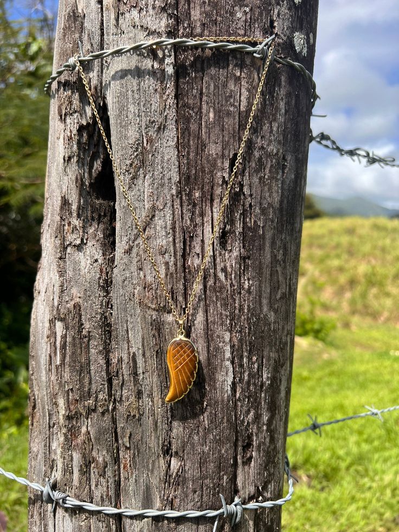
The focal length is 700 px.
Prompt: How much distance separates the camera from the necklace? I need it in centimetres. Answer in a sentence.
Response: The necklace sits 37.5 centimetres from the camera.

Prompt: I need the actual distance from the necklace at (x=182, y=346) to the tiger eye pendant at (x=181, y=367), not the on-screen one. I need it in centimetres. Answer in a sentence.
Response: A straight line from the necklace at (x=182, y=346) to the tiger eye pendant at (x=181, y=367) would be 1.1 centimetres long.

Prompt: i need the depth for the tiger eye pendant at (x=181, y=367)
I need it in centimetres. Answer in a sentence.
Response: The tiger eye pendant at (x=181, y=367) has a depth from the camera of 37.1 centimetres.

